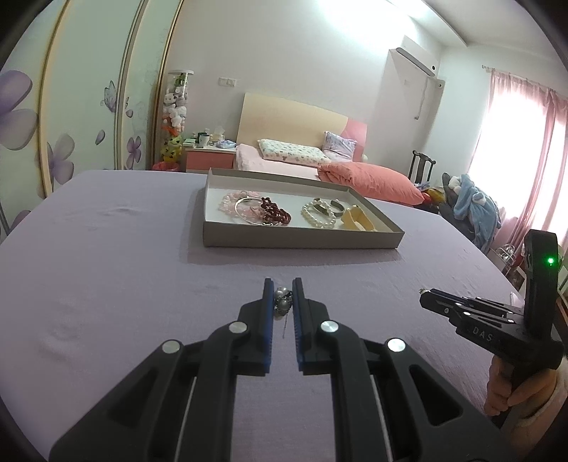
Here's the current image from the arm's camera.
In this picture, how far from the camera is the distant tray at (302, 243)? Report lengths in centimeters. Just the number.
29.4
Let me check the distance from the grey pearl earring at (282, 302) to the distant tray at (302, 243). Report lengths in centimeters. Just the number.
18.2
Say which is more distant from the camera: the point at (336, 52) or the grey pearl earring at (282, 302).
point at (336, 52)
